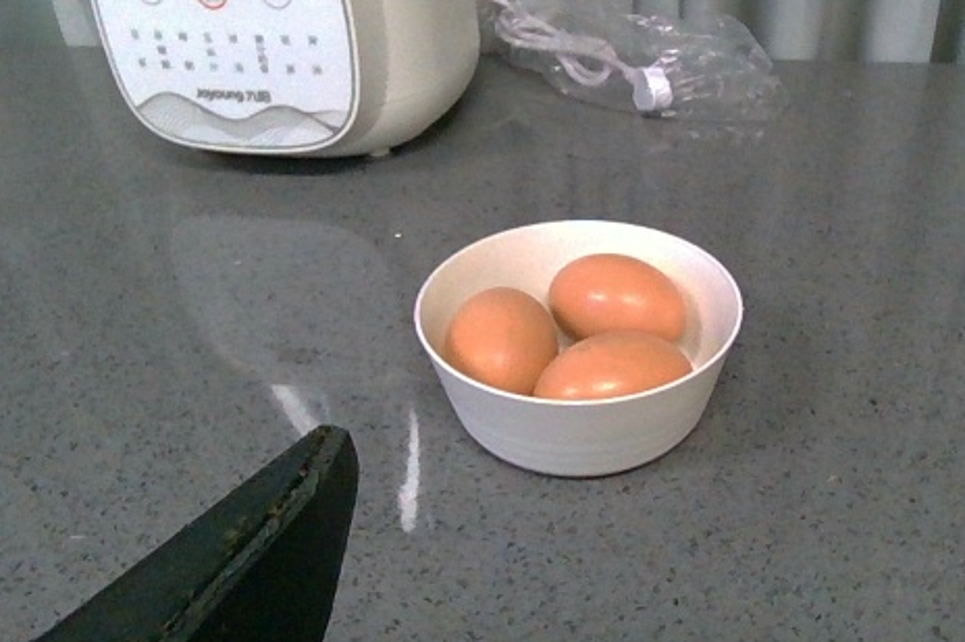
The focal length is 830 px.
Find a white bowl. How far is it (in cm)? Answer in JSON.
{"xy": [539, 435], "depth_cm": 26.8}
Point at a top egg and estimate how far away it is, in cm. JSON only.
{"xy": [604, 293], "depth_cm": 32.1}
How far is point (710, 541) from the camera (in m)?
0.267
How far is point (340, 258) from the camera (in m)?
0.421
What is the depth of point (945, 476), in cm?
29.0
